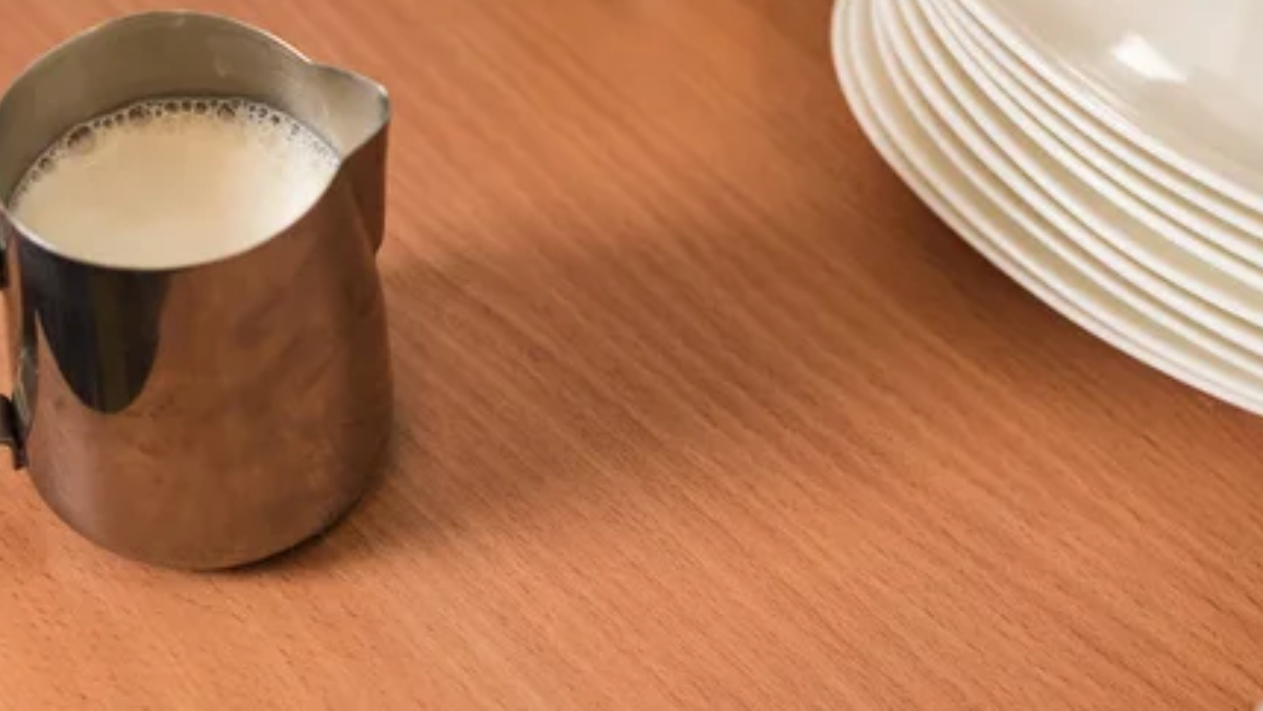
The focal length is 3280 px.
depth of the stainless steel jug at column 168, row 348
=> Roughly 62.6 centimeters
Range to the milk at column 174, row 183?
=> Roughly 66.2 centimeters
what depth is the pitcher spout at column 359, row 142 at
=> Roughly 64.0 centimeters
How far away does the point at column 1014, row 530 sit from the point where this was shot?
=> Roughly 68.9 centimeters
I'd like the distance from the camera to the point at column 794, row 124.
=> Roughly 77.1 centimeters
